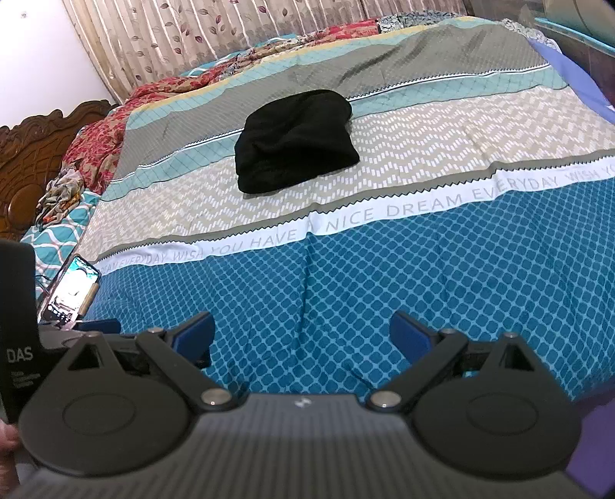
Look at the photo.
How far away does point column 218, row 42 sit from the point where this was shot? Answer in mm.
1171 mm

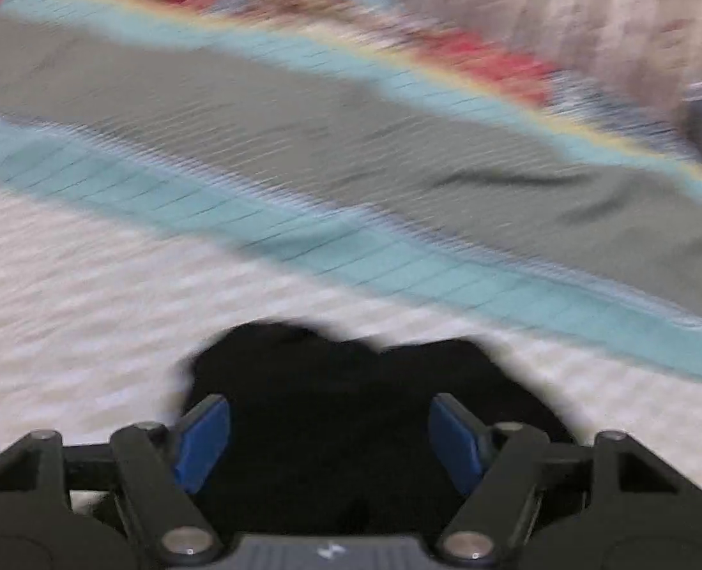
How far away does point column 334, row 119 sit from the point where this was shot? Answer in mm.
570 mm

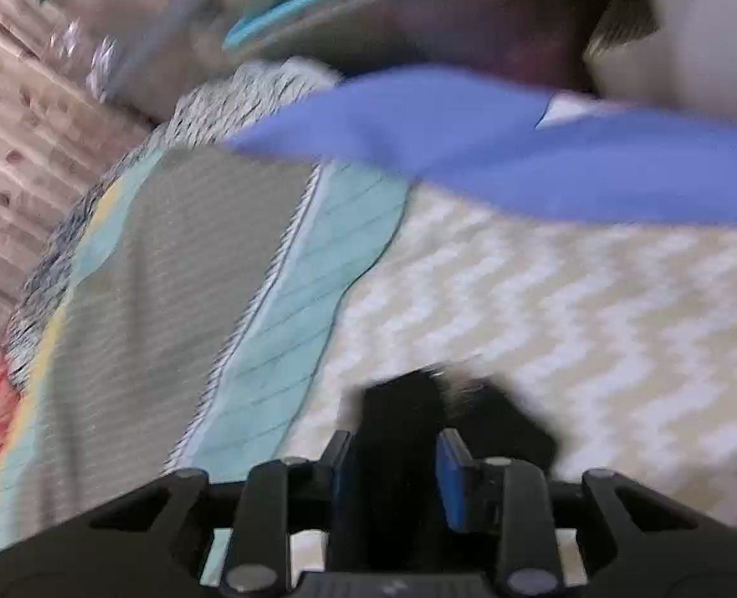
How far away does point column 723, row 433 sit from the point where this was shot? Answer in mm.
147 mm

